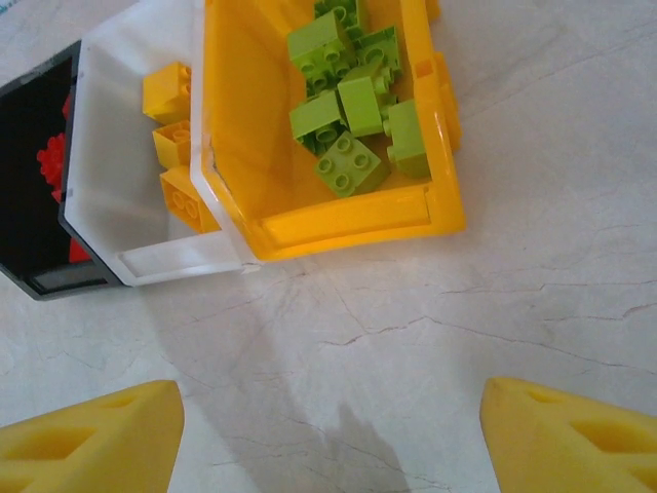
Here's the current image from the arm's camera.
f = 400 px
**Compute the up-down displacement of the lime green brick near column 318, row 120 from the gripper's pointing axis in the gripper's own frame. Roughly is fine. Write numbers in words.**
Up: thirty-five millimetres.

**Does reaching the orange-yellow bin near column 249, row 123 mean moving the hand left or right?**
Left.

**Which way is the lime-green studded plastic brick near column 350, row 168 from the fingertips, left or right, and how far? Roughly is fine. Write numbers in words.**
Right: thirteen millimetres.

**I'm the arm. In my wrist camera, how far is the orange-yellow bin above or below where I'm pointing? Roughly is fine. Write numbers in words.**
Up: thirty-three millimetres.

**After a 85 millimetres push forward along its pointing axis, is the end effector still shy of the lime-green studded plastic brick near column 350, row 168? Answer yes or no.**
Yes.

